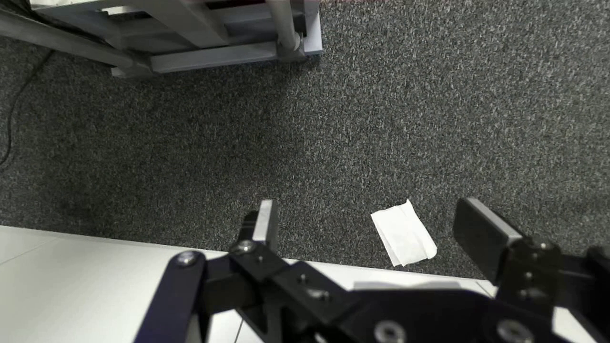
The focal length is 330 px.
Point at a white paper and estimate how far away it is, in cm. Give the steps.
Position in the image: (407, 241)
Opposite edges: (391, 207), (417, 261)
Apparent size = sqrt((417 - 391)^2 + (261 - 207)^2) = 60 px
Actual size ≈ 19.4 cm
Distance from the camera = focal length * actual size / apparent size = 330 * 19.4 / 60 = 106.7 cm
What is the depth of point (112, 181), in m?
1.067
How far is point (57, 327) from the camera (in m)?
0.583
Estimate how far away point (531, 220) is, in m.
1.039
